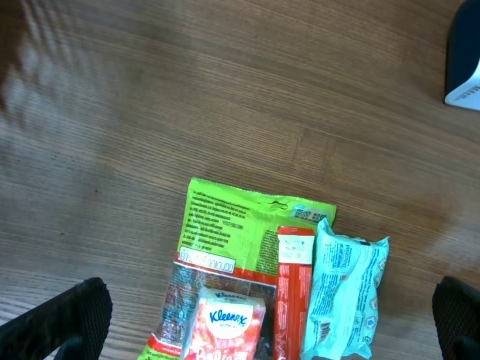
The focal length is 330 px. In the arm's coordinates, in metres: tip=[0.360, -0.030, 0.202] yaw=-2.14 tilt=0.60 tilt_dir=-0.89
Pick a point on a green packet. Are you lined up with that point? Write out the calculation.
Green packet: pixel (234, 216)
Going straight down, the gripper lands at: (224, 243)
Offset right in the picture ≈ 0.008 m
Offset up in the picture ≈ 0.023 m
Picture right, in the arm's axes = (cos(yaw), sin(yaw)) = (cos(-2.14), sin(-2.14)) = (-0.539, -0.842)
Picture up, in the arm's axes = (-sin(yaw), cos(yaw)) = (0.842, -0.539)
Move = offset right * picture right + offset up * picture up = 0.008 * (-0.539, -0.842) + 0.023 * (0.842, -0.539) = (0.015, -0.019) m
New position = tip + move = (0.360, -0.030) + (0.015, -0.019) = (0.375, -0.049) m
Length of the move = sqrt(0.015^2 + (-0.019)^2) = 0.024 m
Lined up (within 0.02 m)? 0.024 >= 0.02, so no
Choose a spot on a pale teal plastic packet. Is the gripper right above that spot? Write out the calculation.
Pale teal plastic packet: pixel (349, 258)
Going straight down, the gripper lands at: (224, 243)
Offset right in the picture ≈ 0.109 m
Offset up in the picture ≈ -0.013 m
Picture right, in the arm's axes = (cos(yaw), sin(yaw)) = (cos(-2.14), sin(-2.14)) = (-0.539, -0.842)
Picture up, in the arm's axes = (-sin(yaw), cos(yaw)) = (0.842, -0.539)
Move = offset right * picture right + offset up * picture up = 0.109 * (-0.539, -0.842) + (-0.013) * (0.842, -0.539) = (-0.070, -0.085) m
New position = tip + move = (0.360, -0.030) + (-0.070, -0.085) = (0.290, -0.115) m
Length of the move = sqrt((-0.070)^2 + (-0.085)^2) = 0.110 m
Lined up (within 0.02 m)? 0.110 >= 0.02, so no
